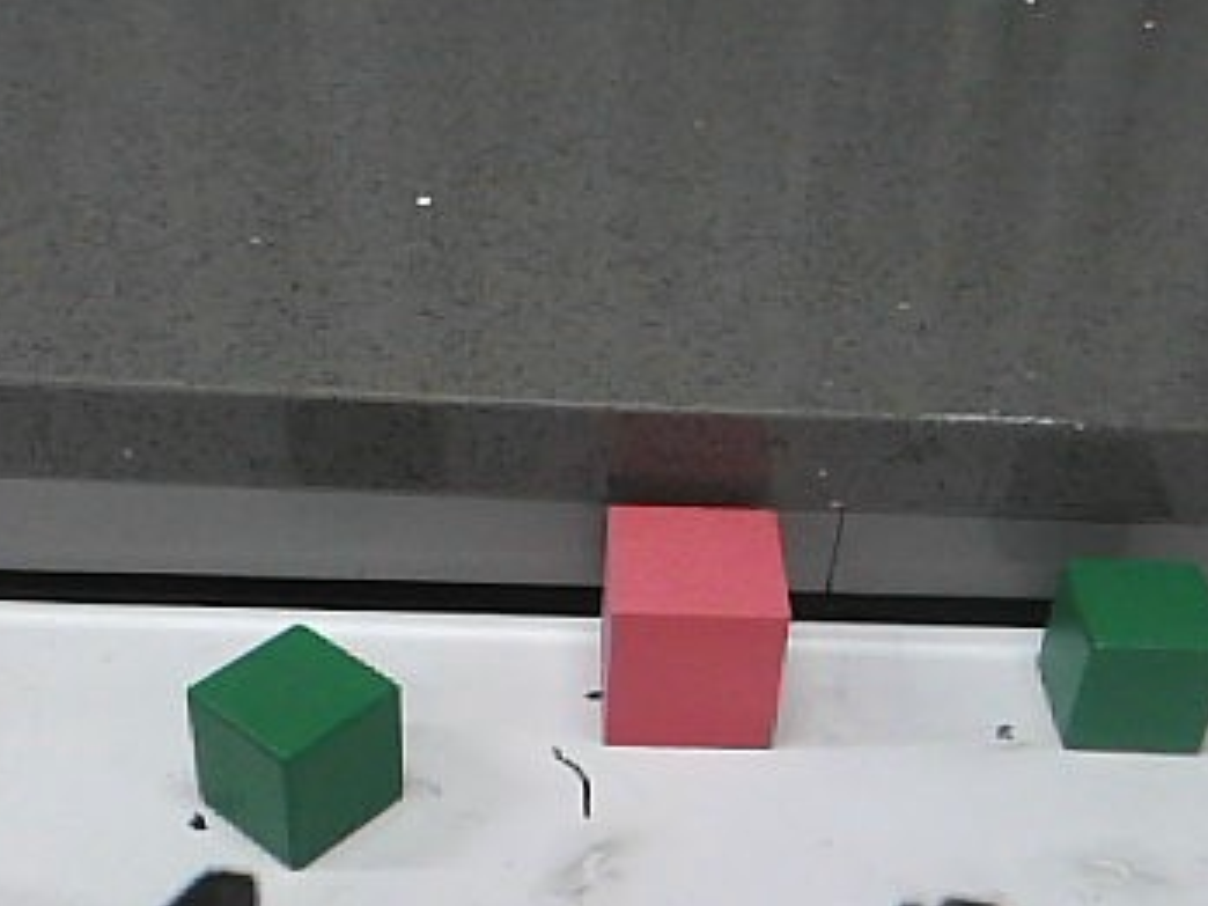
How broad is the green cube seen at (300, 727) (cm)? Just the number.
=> 7.1
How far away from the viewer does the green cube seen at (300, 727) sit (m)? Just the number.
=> 0.519
